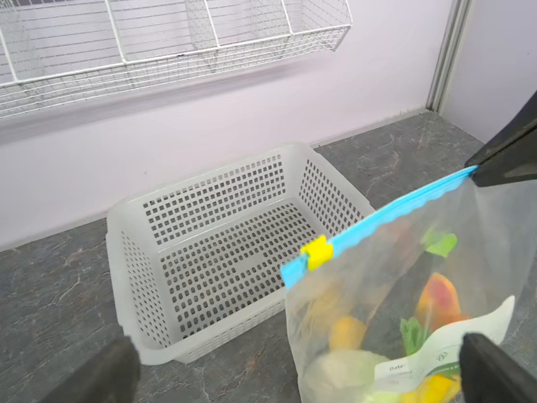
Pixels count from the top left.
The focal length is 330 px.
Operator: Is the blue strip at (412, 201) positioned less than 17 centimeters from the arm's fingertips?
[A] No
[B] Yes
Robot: B
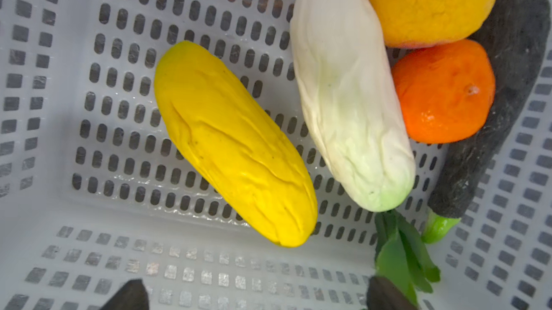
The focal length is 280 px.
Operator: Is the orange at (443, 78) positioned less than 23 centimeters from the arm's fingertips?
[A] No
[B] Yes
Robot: B
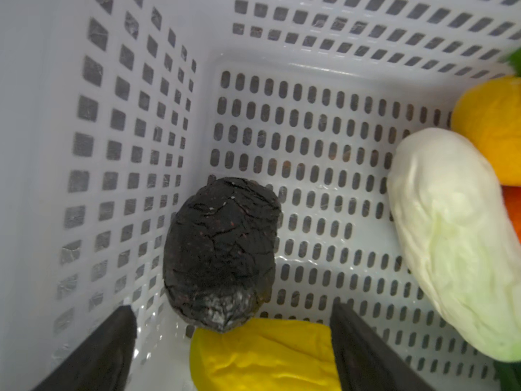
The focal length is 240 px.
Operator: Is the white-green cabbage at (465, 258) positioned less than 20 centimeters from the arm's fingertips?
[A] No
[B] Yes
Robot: B
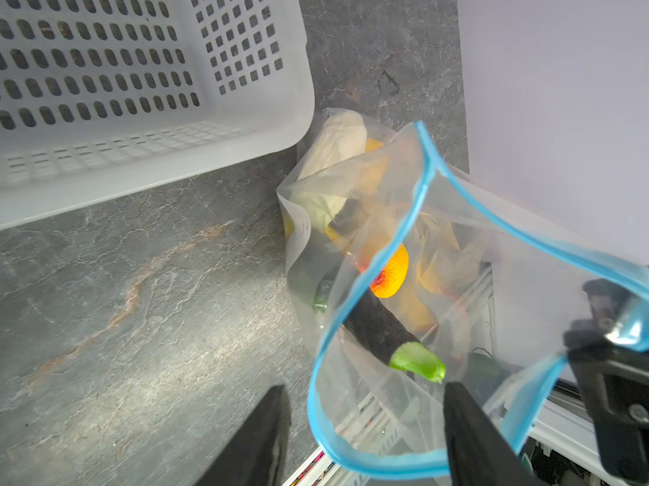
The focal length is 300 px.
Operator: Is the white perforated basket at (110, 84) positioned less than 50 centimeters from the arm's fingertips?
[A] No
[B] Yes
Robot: B
